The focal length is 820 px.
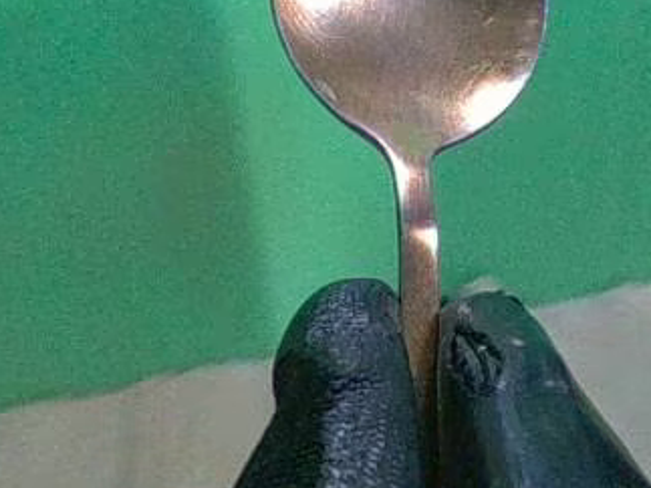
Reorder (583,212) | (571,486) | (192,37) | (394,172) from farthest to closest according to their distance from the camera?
(583,212) → (192,37) → (394,172) → (571,486)

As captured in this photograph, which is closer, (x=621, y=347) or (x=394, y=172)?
(x=394, y=172)

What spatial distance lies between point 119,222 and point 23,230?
40 millimetres

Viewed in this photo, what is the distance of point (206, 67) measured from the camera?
1.104 ft

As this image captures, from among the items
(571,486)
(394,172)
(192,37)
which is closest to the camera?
(571,486)

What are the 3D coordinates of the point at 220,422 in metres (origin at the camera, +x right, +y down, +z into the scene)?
(-0.047, 0.080, 0.370)

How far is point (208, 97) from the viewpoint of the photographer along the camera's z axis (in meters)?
0.343

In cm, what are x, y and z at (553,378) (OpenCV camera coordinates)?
(2.0, 1.2, 7.2)

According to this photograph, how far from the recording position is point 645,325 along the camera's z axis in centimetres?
39.7

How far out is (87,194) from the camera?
13.94 inches

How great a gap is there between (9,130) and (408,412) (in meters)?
0.302

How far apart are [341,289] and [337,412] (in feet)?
0.088

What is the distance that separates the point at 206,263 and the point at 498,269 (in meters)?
0.144

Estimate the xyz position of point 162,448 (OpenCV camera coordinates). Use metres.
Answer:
(-0.071, 0.089, 0.357)

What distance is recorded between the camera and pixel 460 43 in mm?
115

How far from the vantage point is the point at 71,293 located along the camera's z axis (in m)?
0.375

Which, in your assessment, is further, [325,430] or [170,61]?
[170,61]

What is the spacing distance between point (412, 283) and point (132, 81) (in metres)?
0.255

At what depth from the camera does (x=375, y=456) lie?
0.064 m

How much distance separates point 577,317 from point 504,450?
0.363m

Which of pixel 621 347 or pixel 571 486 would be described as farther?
pixel 621 347

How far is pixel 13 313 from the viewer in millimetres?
374

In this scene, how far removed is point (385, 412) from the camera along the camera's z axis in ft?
0.225
